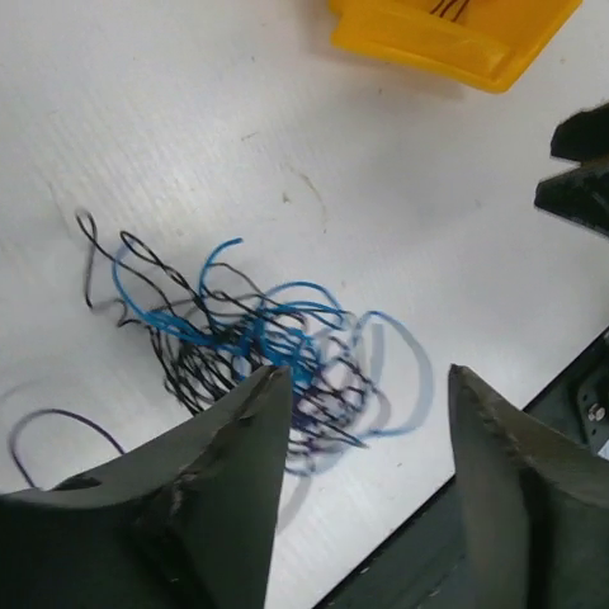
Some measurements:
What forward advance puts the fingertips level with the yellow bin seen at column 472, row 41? Approximately 21.5 cm.
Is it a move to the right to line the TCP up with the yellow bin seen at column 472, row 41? Yep
